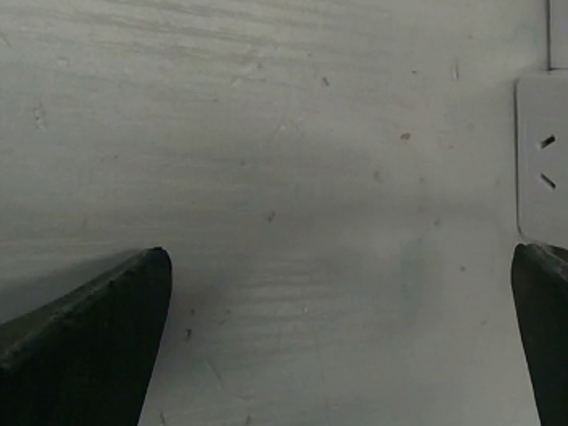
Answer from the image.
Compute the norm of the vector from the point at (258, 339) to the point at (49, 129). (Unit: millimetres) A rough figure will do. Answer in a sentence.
From the point at (258, 339) to the point at (49, 129) it is 76 millimetres.
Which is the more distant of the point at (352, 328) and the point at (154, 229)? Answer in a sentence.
For the point at (352, 328) versus the point at (154, 229), the deeper object is the point at (352, 328).
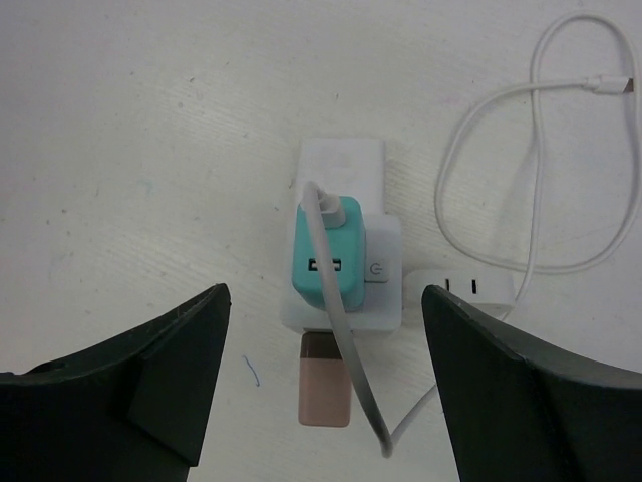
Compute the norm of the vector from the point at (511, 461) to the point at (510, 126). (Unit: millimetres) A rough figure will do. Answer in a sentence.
From the point at (511, 461) to the point at (510, 126) it is 228 millimetres.
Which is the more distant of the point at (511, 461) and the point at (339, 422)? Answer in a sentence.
For the point at (511, 461) versus the point at (339, 422), the deeper object is the point at (339, 422).
